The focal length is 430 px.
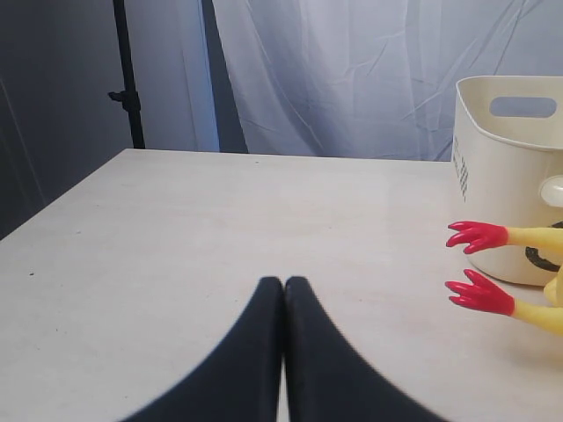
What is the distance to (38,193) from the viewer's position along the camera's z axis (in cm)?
145.7

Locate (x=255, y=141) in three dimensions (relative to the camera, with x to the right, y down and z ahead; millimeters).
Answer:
(-59, -117, 1022)

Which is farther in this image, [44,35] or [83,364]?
[44,35]

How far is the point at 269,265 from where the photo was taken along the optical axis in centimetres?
45.4

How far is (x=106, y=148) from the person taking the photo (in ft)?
4.160

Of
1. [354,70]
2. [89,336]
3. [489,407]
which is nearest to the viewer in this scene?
[489,407]

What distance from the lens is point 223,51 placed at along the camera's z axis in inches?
36.96

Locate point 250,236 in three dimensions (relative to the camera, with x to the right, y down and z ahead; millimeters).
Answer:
(-35, 53, 502)

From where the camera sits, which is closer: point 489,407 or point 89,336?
point 489,407

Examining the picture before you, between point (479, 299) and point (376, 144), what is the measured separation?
59.8cm

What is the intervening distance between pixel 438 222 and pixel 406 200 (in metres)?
0.060

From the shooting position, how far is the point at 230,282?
1.414 ft

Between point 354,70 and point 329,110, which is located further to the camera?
point 329,110

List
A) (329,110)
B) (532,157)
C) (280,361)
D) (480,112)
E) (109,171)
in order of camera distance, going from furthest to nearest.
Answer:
(329,110) → (109,171) → (480,112) → (532,157) → (280,361)

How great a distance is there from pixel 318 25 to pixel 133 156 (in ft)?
1.328

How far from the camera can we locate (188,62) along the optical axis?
1.035 m

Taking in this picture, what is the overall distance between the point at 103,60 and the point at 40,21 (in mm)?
196

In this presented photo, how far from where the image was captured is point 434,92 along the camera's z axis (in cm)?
76.7

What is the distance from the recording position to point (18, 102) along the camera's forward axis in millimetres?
1295

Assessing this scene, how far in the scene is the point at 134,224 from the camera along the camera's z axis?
535 mm

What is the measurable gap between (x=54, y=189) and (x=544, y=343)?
1.448 meters

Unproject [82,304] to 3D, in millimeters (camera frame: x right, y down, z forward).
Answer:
(-186, 107, 411)

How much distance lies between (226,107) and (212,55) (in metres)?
0.121
